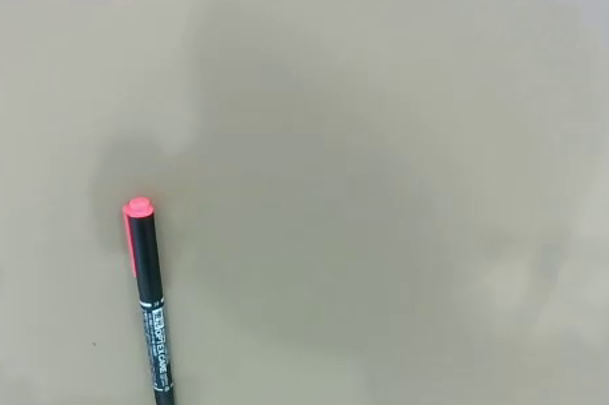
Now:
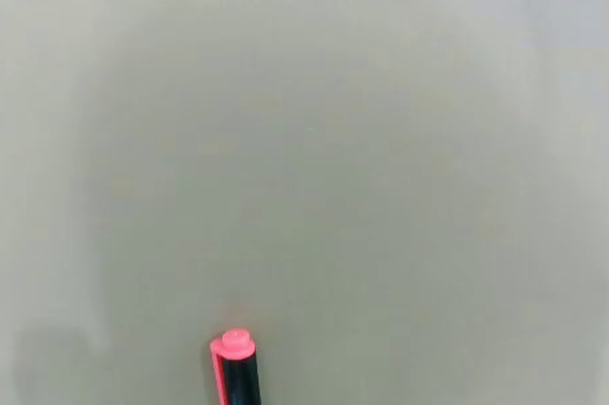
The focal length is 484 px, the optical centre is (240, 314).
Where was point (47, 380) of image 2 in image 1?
[12, 228]
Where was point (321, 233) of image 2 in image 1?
[203, 133]
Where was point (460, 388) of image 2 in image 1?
[318, 263]
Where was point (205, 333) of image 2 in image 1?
[118, 199]
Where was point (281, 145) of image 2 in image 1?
[177, 70]
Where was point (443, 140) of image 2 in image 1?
[301, 70]
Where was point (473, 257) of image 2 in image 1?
[326, 160]
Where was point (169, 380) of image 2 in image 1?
[95, 232]
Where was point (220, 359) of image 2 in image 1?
[129, 218]
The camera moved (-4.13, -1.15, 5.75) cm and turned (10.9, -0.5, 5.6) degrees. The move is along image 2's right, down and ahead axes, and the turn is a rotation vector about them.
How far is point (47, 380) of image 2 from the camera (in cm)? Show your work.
In image 1: (12, 228)
Lens distortion: too large to triangulate
Depth by eye ≈ 15.0 cm
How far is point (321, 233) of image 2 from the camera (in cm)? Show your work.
In image 1: (203, 133)
Lens distortion: too large to triangulate
Depth by eye ≈ 13.5 cm
